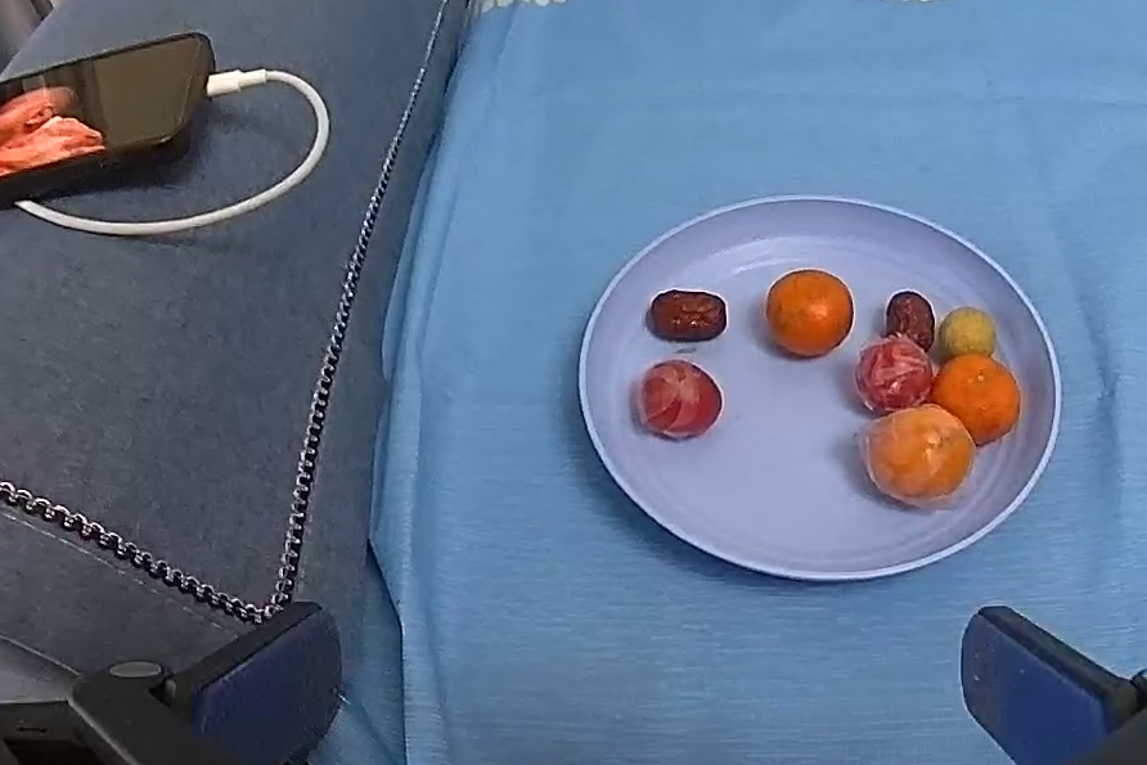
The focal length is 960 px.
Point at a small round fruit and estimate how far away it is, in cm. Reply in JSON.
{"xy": [674, 396], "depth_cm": 37.8}
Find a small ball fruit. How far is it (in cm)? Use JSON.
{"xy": [967, 332], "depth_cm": 39.4}
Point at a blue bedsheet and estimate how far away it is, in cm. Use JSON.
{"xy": [610, 698], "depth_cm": 33.0}
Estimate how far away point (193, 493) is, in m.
0.28
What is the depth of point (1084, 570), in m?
0.34
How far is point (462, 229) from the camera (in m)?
0.47
